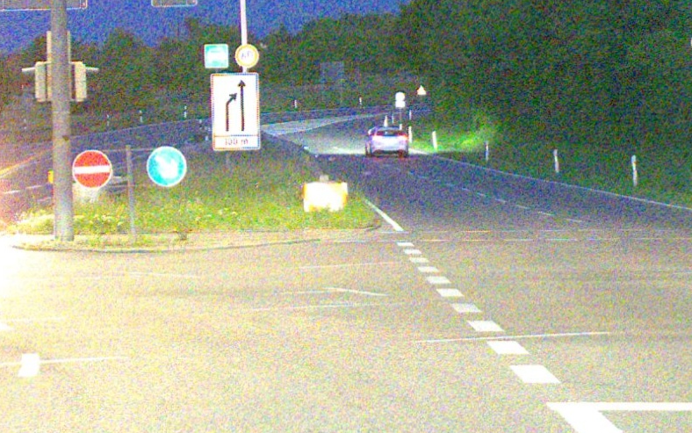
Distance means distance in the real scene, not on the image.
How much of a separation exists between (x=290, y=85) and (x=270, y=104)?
0.73m

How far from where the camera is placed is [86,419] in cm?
1763

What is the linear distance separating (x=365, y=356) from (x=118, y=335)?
11.0 feet

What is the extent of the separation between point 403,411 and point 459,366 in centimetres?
390

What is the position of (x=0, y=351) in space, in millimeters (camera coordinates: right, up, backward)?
(-2686, -1043, -23399)

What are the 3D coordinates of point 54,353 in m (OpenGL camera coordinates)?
(-2.26, -1.06, -23.36)

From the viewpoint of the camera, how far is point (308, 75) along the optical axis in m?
78.6

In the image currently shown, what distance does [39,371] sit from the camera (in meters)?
21.4

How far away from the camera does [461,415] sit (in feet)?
58.3

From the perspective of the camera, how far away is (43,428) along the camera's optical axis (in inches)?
666

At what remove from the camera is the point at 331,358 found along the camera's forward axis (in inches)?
888

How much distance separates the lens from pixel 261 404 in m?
18.4

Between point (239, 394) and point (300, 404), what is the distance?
2.62 feet

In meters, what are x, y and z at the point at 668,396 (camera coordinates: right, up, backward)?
(2.06, -1.14, -19.22)

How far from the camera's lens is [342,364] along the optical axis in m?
22.1

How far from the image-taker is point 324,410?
1811 cm

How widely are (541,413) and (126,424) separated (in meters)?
2.58
